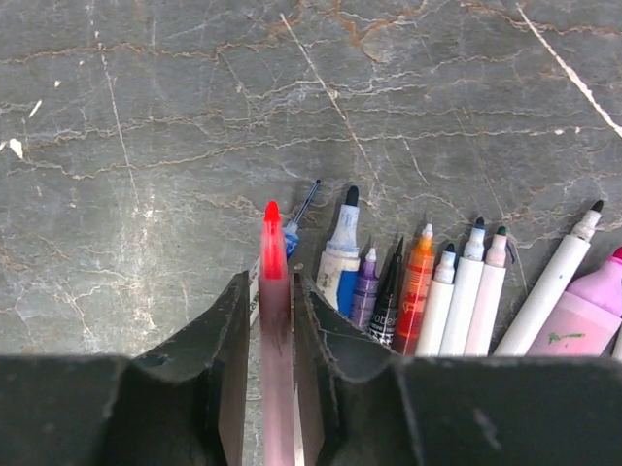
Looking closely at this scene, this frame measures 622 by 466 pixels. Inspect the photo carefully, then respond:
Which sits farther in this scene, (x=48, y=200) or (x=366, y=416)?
(x=48, y=200)

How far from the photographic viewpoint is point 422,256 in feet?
0.543

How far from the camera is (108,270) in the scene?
0.165 m

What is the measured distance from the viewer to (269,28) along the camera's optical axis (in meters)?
0.159

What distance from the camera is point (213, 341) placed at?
9.5 centimetres

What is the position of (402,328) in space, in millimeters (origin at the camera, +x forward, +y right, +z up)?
(170, 36, -38)

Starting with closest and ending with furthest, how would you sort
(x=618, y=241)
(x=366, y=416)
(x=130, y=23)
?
(x=366, y=416)
(x=130, y=23)
(x=618, y=241)

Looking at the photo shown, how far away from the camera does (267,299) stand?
143 mm

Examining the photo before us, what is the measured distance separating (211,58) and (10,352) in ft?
0.486

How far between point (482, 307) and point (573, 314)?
0.109 feet

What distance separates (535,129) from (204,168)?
130 mm

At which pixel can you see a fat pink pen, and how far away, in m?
[591, 313], 0.166 m

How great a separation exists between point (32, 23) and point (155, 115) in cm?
5.8

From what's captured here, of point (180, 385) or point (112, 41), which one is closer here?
point (180, 385)

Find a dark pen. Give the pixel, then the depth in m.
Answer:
[389,313], 0.168 m

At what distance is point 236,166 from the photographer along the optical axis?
16.4 centimetres

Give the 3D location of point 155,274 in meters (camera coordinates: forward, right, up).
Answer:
(0.167, -0.064, -0.017)

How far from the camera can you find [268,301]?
143 mm

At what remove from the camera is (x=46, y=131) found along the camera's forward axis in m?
0.157
